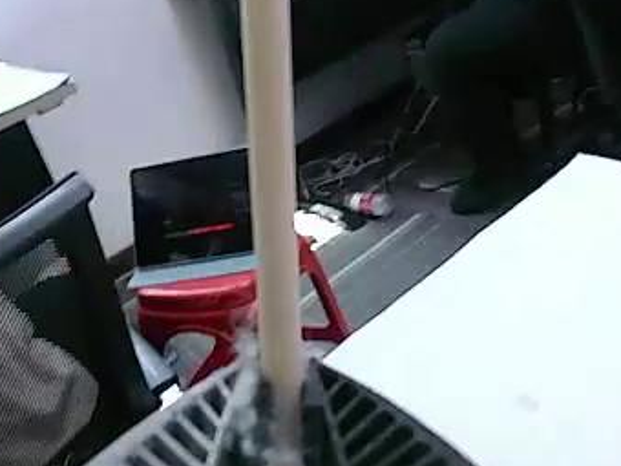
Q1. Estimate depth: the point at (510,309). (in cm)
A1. 65.3 cm

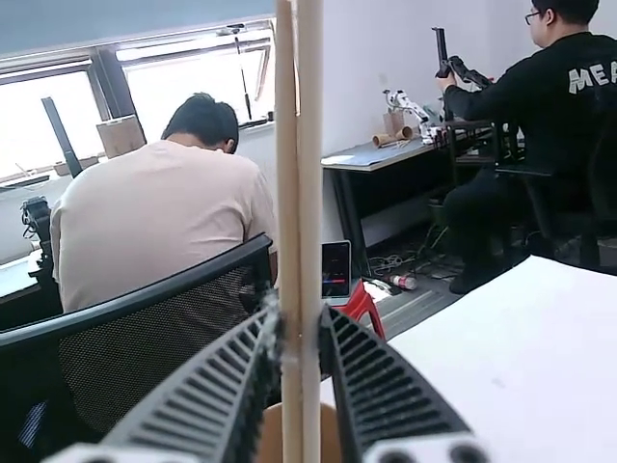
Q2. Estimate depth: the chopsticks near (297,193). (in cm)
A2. 12.2 cm

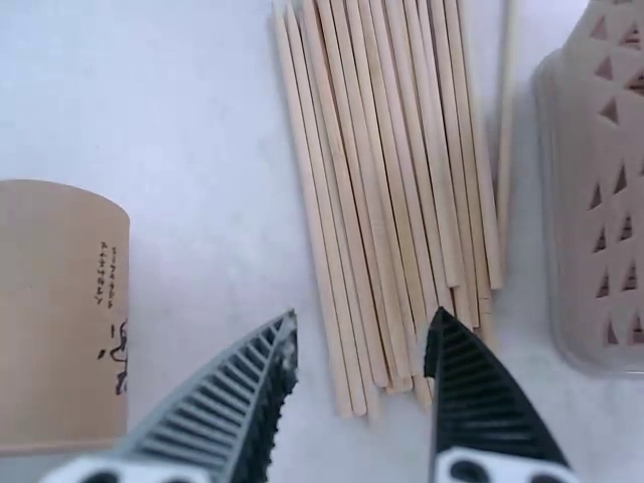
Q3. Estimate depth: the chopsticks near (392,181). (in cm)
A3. 19.3 cm

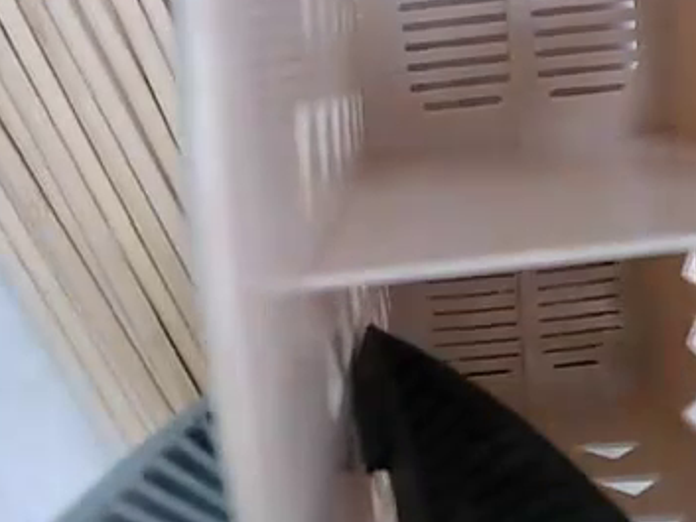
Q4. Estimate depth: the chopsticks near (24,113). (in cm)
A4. 22.0 cm

